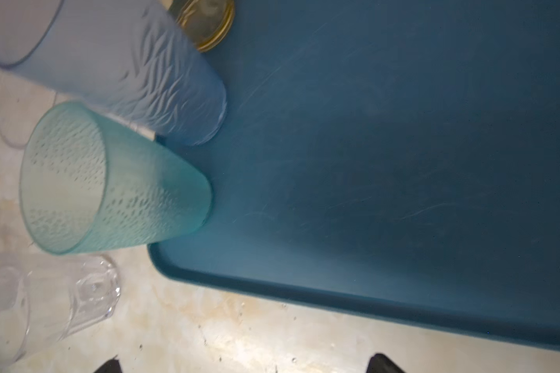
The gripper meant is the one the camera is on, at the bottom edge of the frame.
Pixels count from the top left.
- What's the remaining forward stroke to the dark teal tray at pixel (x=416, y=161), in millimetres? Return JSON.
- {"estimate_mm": 113}
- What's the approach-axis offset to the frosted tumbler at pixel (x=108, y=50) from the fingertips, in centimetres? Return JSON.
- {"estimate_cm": 9.0}
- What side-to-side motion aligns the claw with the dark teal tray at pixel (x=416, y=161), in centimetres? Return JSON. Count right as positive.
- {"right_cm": 11.8}
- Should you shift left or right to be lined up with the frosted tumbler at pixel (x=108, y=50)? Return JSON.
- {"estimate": "left"}
